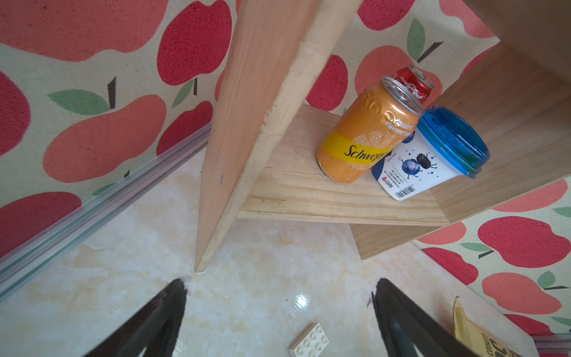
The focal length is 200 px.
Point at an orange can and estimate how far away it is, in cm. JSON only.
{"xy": [379, 120], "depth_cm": 19.6}
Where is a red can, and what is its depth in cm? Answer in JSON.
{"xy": [413, 81], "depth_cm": 30.7}
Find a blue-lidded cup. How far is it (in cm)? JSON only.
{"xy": [445, 150], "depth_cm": 23.4}
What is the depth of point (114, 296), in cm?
27.3
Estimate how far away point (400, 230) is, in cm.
42.2
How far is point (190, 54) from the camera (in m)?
0.355
